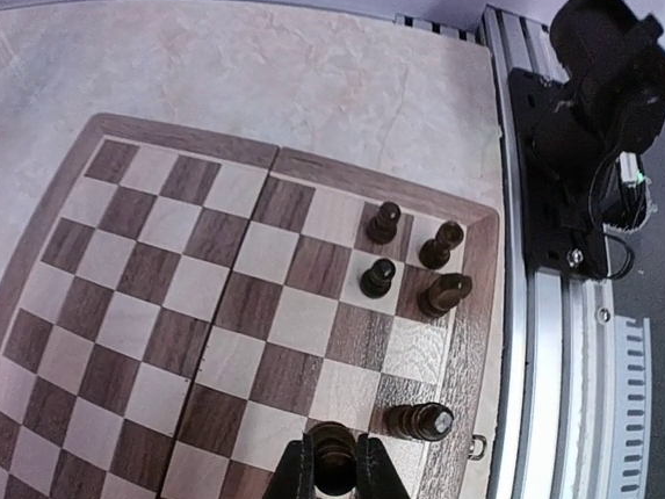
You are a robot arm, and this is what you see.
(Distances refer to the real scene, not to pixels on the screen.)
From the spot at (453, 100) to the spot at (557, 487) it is 29.7 centimetres.
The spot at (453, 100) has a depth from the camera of 31.4 centimetres.
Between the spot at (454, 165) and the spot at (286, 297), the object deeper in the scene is the spot at (454, 165).
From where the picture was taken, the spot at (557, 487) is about 19.8 centimetres away.
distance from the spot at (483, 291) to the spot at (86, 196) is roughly 24.5 centimetres
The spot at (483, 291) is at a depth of 22.1 centimetres.
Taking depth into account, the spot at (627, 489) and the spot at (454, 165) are 26.6 centimetres apart.
